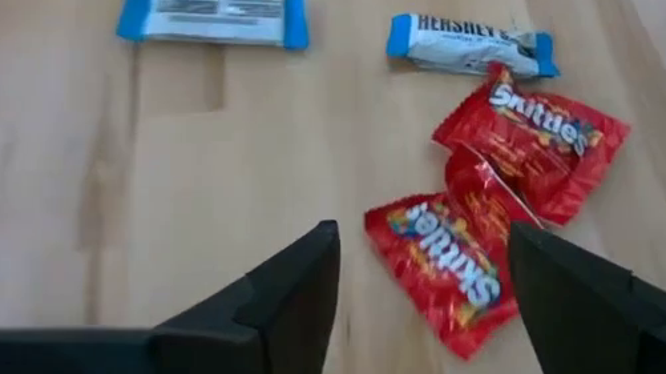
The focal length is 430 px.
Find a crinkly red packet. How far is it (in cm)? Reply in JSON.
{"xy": [547, 139], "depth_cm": 21.3}
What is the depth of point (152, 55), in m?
0.224
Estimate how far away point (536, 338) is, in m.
0.090
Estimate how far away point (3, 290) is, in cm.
17.9
